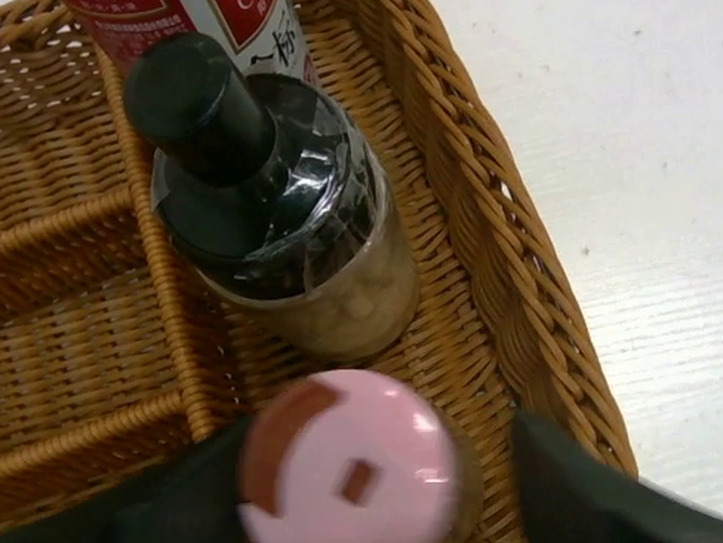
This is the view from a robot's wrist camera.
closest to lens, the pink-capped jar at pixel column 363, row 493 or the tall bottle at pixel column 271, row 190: pink-capped jar
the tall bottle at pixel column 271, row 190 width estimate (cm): 5.4
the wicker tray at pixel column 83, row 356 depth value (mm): 260
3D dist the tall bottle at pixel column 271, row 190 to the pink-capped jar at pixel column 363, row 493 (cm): 7.4
